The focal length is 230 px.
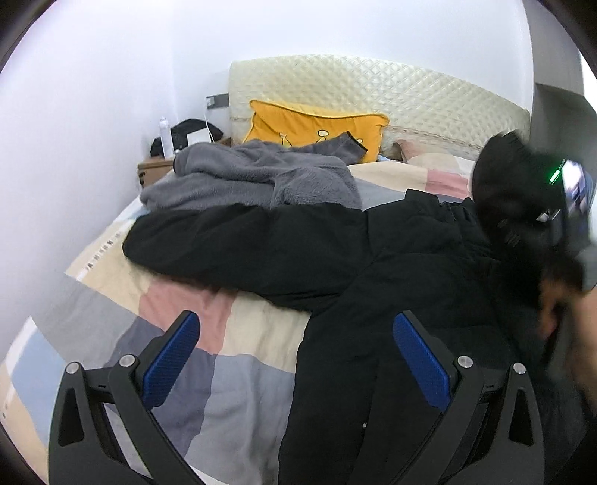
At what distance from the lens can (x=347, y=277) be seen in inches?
12.69

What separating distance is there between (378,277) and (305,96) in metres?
0.990

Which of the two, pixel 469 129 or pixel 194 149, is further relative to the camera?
pixel 469 129

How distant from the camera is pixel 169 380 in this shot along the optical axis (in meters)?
0.073

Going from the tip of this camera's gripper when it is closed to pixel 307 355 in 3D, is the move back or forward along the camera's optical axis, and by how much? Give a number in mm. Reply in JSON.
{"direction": "forward", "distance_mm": 100}

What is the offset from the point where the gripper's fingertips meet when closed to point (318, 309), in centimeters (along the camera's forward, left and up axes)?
(16.2, -3.1, -4.8)

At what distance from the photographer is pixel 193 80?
105.1cm

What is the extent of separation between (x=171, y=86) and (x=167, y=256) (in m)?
1.391

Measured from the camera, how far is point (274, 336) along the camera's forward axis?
0.277 meters

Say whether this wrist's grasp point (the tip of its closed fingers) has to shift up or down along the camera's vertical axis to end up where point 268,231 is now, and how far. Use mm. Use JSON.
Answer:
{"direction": "up", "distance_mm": 59}

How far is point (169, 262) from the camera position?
0.348 m

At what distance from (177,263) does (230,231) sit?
10.6 cm

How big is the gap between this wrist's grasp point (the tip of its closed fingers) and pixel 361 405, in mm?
141

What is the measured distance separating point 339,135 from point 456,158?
1.758 feet

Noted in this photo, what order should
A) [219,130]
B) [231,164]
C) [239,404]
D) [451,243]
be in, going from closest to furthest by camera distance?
[239,404] < [451,243] < [231,164] < [219,130]

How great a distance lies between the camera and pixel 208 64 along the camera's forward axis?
97.8cm

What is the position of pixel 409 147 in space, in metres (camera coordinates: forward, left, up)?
(0.887, -0.520, 0.451)

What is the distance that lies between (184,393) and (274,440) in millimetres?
122

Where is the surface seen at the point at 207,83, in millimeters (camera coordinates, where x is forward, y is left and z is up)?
(1059, 535, 985)

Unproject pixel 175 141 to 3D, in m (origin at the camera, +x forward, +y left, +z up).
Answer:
(1.065, 0.670, 0.582)

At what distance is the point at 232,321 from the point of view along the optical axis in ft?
0.987

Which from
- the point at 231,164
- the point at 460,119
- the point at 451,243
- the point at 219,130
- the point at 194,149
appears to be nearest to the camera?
the point at 451,243

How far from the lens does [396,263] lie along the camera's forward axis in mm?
345

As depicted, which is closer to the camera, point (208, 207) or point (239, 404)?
point (239, 404)

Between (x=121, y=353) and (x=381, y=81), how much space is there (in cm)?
129.3

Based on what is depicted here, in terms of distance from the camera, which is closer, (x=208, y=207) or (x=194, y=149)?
(x=208, y=207)

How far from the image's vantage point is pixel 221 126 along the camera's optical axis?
122.1cm
